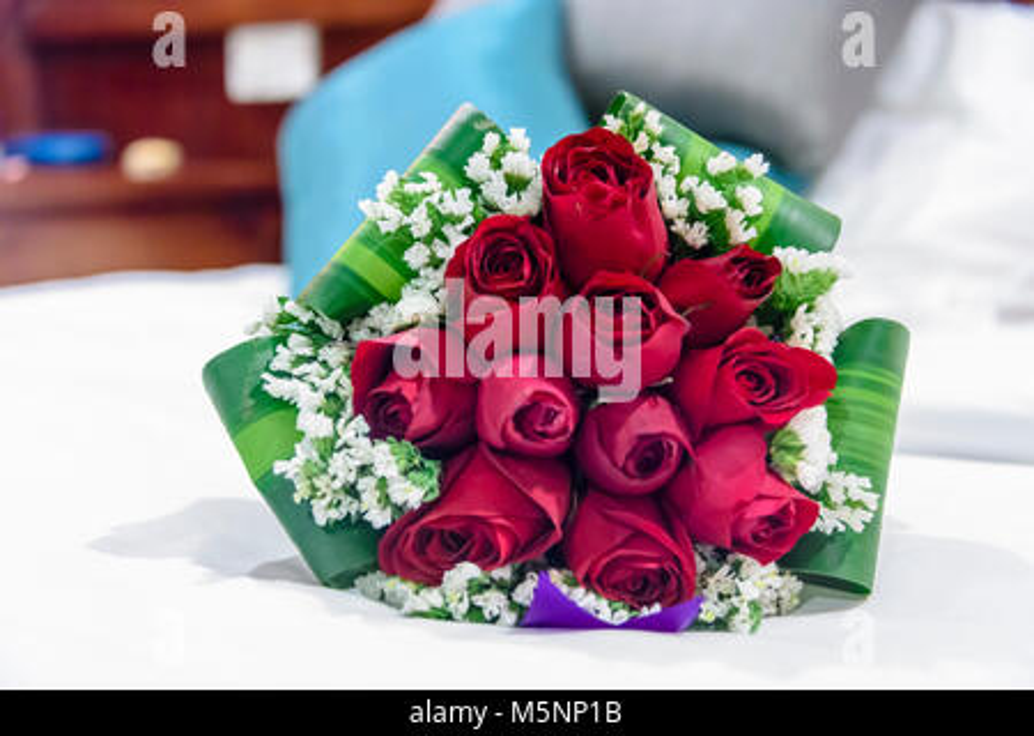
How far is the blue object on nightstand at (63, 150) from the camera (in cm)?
266.8
